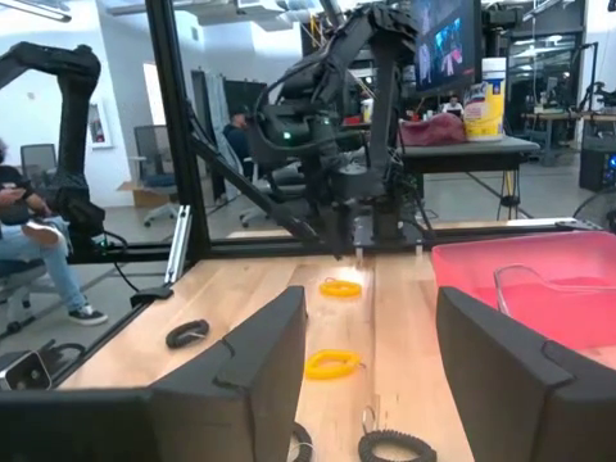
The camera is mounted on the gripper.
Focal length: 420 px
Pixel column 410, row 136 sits 44.2 inches from the camera.
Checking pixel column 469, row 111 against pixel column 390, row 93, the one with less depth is pixel column 390, row 93.
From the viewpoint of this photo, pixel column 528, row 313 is 15.5 inches away.
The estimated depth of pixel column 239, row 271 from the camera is 28.9 inches.
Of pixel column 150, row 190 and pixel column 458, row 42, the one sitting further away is pixel column 150, row 190.
